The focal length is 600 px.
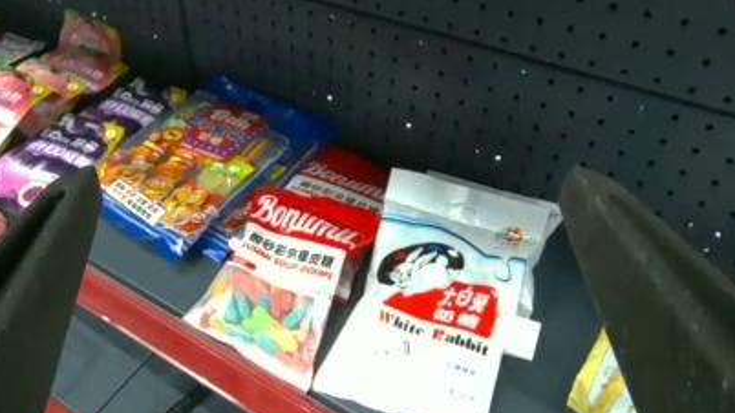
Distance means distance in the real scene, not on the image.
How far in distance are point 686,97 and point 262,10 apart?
1.320 ft

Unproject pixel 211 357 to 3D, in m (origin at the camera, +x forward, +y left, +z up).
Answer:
(0.505, 0.134, -0.130)

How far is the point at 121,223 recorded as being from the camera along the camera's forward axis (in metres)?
0.57

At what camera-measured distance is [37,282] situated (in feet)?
0.29

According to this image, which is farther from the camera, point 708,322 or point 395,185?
point 395,185

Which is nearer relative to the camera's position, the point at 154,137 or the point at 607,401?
the point at 607,401

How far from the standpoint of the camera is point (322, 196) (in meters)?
0.61

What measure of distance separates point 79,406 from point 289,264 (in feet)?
1.80

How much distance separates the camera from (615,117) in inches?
21.46

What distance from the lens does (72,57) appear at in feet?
2.55

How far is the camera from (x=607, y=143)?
561 millimetres

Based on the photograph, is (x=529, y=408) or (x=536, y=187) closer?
(x=529, y=408)

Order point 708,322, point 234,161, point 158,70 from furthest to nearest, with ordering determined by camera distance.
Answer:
point 158,70, point 234,161, point 708,322

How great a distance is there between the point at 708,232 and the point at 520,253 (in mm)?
165

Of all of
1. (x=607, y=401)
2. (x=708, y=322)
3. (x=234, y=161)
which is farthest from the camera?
(x=234, y=161)

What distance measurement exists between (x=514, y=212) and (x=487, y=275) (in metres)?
0.07

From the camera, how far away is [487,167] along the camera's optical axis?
63.8 cm

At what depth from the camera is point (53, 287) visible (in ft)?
0.32

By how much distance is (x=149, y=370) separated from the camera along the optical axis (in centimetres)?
88.7

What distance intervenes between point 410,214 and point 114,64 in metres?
0.49

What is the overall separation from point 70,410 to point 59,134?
43.7 cm

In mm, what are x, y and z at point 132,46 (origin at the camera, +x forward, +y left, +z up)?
(779, 316, 216)

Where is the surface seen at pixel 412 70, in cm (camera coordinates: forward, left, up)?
(60.5, -4.2, 13.3)
